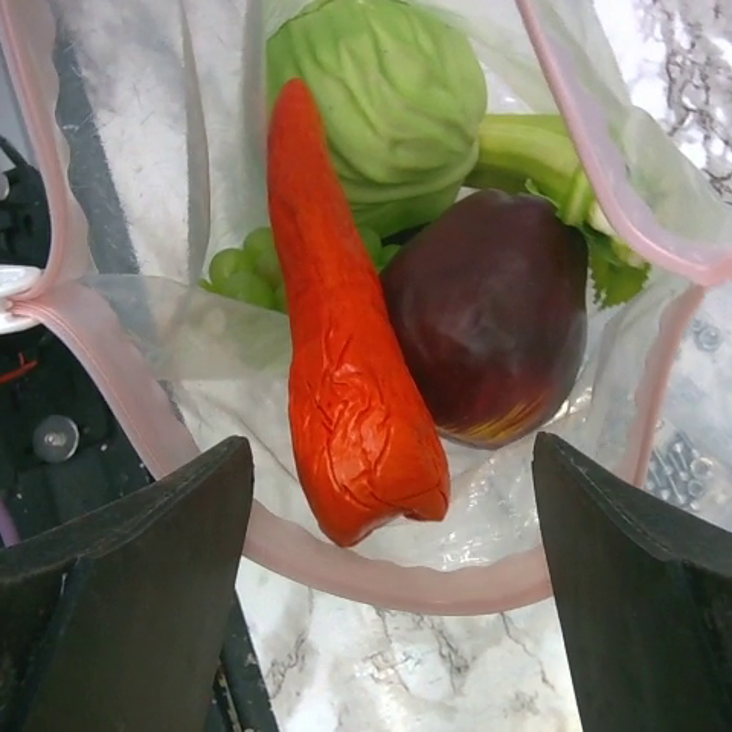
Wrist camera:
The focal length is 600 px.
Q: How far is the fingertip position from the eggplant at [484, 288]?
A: Something like 4.9 cm.
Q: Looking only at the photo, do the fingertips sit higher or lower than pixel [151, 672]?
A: In the photo, the fingertips appear higher than pixel [151, 672].
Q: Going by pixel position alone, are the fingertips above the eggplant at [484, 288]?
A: No.
